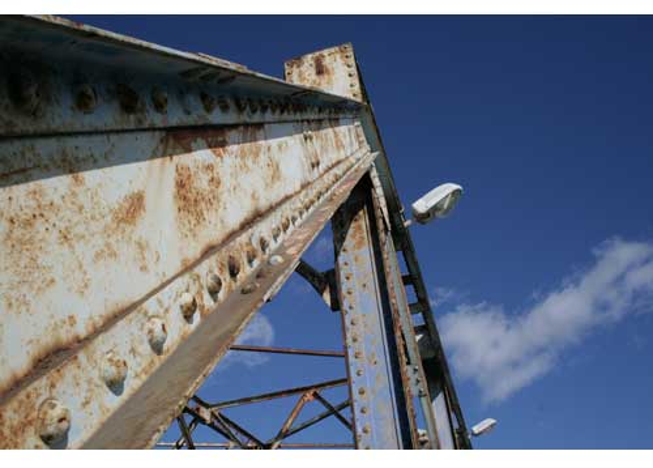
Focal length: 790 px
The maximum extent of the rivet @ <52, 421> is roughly 0.036 metres.
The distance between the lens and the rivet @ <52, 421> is 0.620 metres.
